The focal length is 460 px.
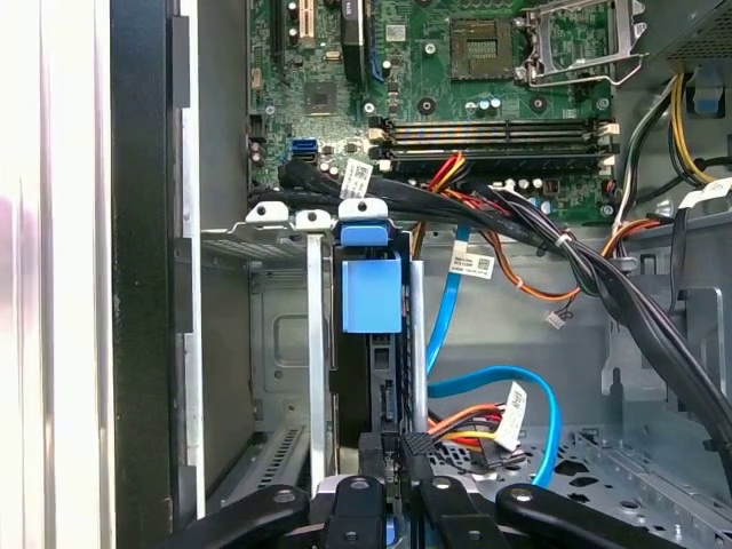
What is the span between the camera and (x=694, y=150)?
310 millimetres

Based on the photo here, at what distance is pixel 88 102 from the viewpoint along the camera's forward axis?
324 mm

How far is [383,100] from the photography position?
30.4cm

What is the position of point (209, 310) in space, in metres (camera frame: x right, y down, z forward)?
(-0.076, 0.015, 0.225)

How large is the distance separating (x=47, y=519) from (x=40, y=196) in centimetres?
23.2

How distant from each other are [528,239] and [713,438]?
0.394 feet

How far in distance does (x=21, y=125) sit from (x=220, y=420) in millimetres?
270

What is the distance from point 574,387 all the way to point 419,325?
0.658 ft

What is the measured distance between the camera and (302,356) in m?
0.314

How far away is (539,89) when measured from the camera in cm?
30.3

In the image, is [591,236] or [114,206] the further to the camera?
[591,236]

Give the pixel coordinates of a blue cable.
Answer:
[555,413]

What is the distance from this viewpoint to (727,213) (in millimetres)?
200

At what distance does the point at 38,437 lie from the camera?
0.321m

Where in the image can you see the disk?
(373, 292)

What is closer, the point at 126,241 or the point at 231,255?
the point at 126,241

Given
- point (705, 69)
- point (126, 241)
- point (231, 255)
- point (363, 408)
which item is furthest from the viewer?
point (705, 69)

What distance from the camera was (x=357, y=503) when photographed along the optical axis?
102 millimetres

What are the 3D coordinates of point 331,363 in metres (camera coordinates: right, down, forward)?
(-0.012, 0.031, 0.169)
